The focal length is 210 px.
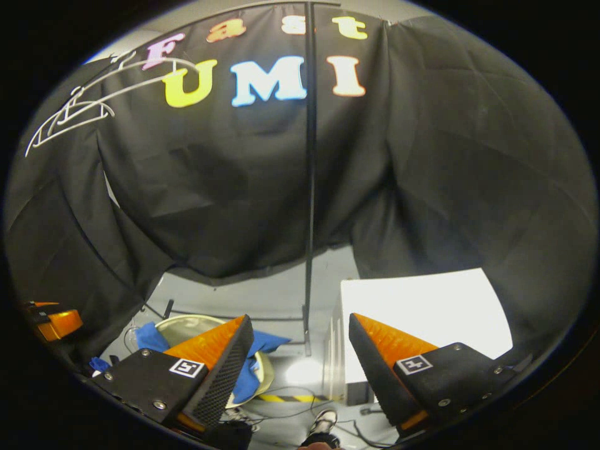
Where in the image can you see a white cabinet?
(423, 312)

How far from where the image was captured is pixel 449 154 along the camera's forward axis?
1.765 feet

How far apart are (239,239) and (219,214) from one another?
190mm

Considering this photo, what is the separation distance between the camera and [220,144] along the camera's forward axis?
800 mm

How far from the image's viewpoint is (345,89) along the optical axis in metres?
0.737

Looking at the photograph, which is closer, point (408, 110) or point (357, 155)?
point (408, 110)

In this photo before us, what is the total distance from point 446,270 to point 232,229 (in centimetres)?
102.9

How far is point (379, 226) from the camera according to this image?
1.142 m

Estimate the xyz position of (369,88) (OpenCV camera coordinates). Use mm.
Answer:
(350, -796, 752)

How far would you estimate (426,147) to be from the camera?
25.51 inches

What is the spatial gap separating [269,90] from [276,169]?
1.444ft

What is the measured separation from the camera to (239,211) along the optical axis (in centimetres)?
96.4

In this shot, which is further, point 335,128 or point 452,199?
point 335,128

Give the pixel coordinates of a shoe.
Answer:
[326, 422]

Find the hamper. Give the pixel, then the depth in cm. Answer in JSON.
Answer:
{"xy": [179, 320], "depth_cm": 48.5}

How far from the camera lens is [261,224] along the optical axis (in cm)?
102.9

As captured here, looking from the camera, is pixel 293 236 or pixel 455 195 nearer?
pixel 455 195

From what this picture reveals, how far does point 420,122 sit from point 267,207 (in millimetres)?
859

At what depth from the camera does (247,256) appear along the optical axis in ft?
3.608

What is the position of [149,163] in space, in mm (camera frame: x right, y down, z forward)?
(-764, -360, 757)

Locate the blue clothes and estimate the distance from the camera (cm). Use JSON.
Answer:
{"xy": [150, 337], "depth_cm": 35.8}
